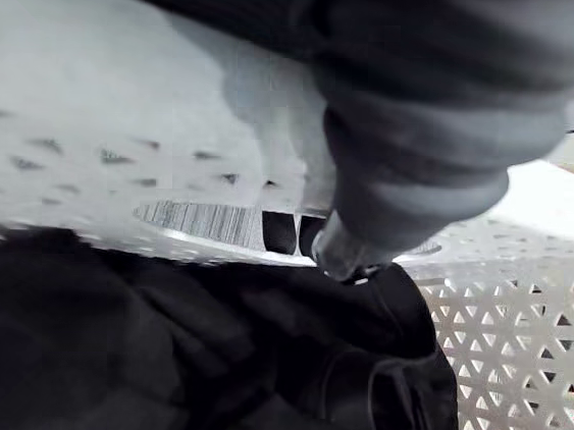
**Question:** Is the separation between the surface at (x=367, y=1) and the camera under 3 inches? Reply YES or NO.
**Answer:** YES

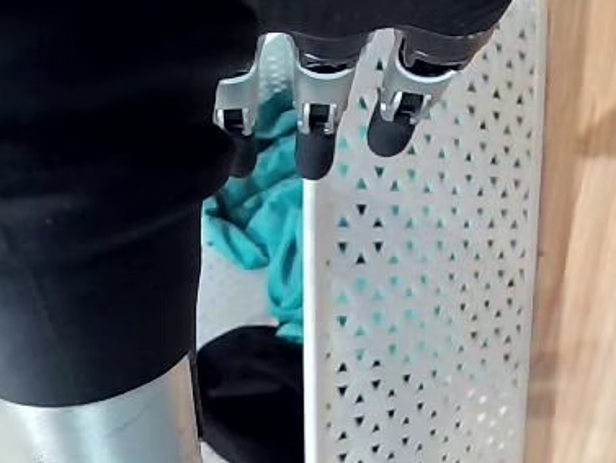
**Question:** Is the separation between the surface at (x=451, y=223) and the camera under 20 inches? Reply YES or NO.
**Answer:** YES

